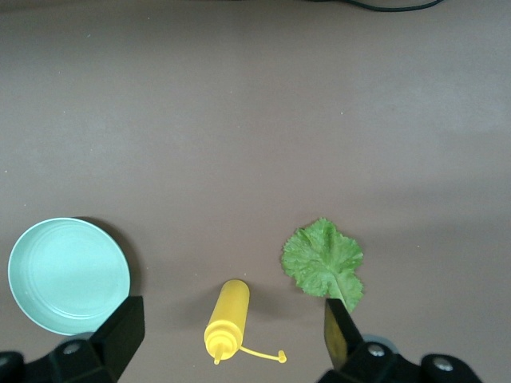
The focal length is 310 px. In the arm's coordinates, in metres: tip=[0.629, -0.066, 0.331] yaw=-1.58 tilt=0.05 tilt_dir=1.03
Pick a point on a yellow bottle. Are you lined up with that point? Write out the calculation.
Yellow bottle: pixel (224, 331)
Going straight down, the gripper lands at: (257, 211)
Offset right in the picture ~ -0.037 m
Offset up in the picture ~ -0.122 m
Picture right, in the arm's axes = (cos(yaw), sin(yaw)) = (cos(-1.58), sin(-1.58)) = (-0.009, -1.000)
Picture up, in the arm's axes = (-sin(yaw), cos(yaw)) = (1.000, -0.009)
Move = offset right * picture right + offset up * picture up = -0.037 * (-0.009, -1.000) + (-0.122) * (1.000, -0.009) = (-0.122, 0.038) m
Goal = tip + move = (0.629, -0.066) + (-0.122, 0.038) = (0.507, -0.028) m
Length of the move = sqrt((-0.122)**2 + 0.038**2) = 0.128 m
Lined up (within 0.02 m)? 0.128 >= 0.02, so no
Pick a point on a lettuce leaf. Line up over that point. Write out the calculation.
Lettuce leaf: pixel (322, 258)
Going straight down, the gripper lands at: (257, 211)
Offset right in the picture ~ 0.102 m
Offset up in the picture ~ -0.076 m
Picture right, in the arm's axes = (cos(yaw), sin(yaw)) = (cos(-1.58), sin(-1.58)) = (-0.009, -1.000)
Picture up, in the arm's axes = (-sin(yaw), cos(yaw)) = (1.000, -0.009)
Move = offset right * picture right + offset up * picture up = 0.102 * (-0.009, -1.000) + (-0.076) * (1.000, -0.009) = (-0.077, -0.101) m
Goal = tip + move = (0.629, -0.066) + (-0.077, -0.101) = (0.552, -0.167) m
Length of the move = sqrt((-0.077)**2 + (-0.101)**2) = 0.127 m
Lined up before the move (within 0.02 m)? 0.127 >= 0.02, so no
